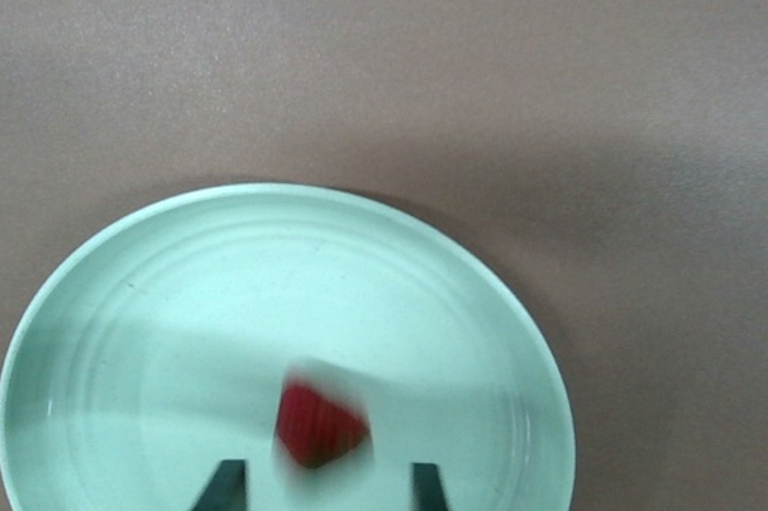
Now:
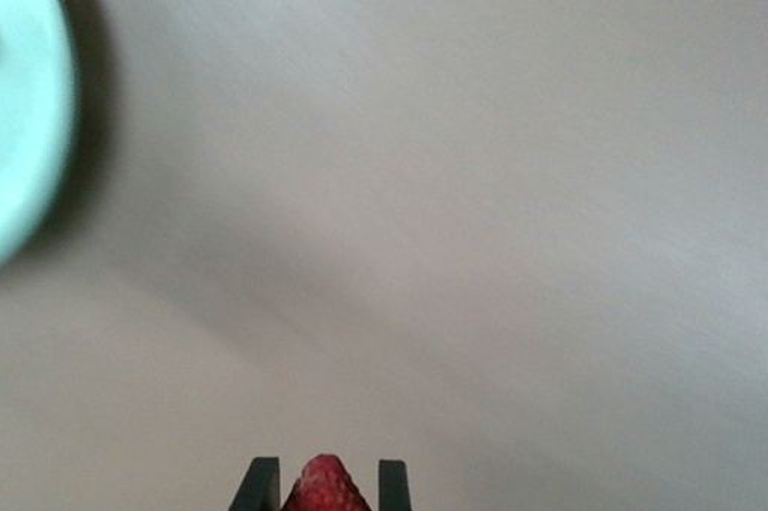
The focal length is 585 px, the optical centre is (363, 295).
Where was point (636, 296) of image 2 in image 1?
out of view
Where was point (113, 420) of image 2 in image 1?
out of view
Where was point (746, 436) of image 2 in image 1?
out of view
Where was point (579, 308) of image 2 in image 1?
out of view
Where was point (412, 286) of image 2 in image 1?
out of view
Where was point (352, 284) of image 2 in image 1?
out of view
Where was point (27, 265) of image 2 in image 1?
out of view
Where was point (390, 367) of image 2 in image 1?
out of view
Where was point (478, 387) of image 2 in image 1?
out of view
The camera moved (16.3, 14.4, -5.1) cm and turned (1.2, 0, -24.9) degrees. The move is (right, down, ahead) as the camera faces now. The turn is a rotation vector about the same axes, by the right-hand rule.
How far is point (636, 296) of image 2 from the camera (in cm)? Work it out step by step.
Match in image 1: out of view, so can't triangulate
Estimated depth ≈ 24.7 cm
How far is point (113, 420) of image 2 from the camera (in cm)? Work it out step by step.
Match in image 1: out of view, so can't triangulate
Estimated depth ≈ 29.7 cm
